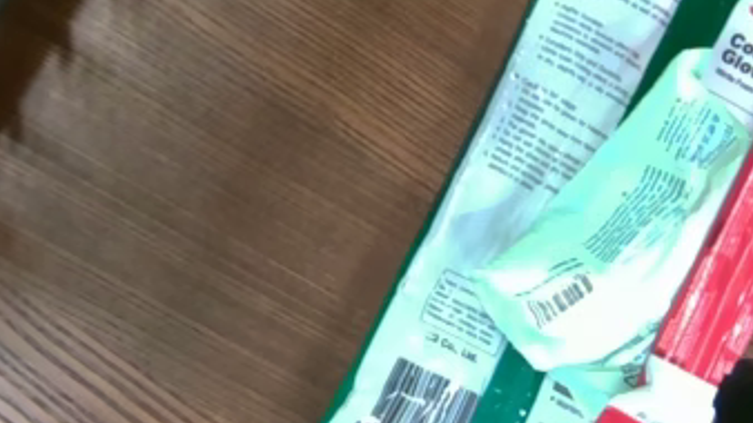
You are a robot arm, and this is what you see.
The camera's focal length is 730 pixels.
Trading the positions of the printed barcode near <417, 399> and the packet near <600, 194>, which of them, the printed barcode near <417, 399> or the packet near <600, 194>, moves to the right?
the printed barcode
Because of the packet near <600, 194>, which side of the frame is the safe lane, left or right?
left
